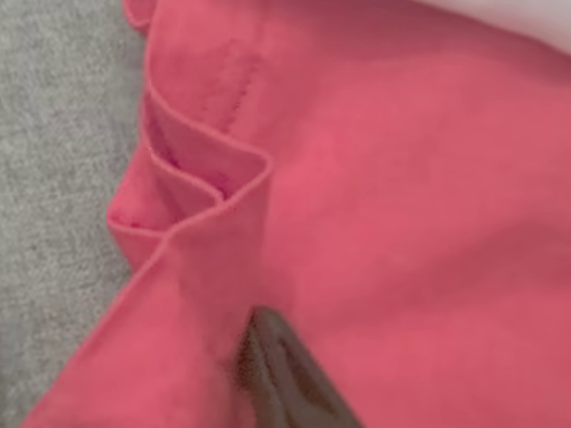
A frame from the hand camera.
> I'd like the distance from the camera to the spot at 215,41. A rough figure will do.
I'd say 0.11 m.
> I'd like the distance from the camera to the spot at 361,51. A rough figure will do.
I'd say 0.12 m.
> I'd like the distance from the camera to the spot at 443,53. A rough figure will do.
I'd say 0.12 m.
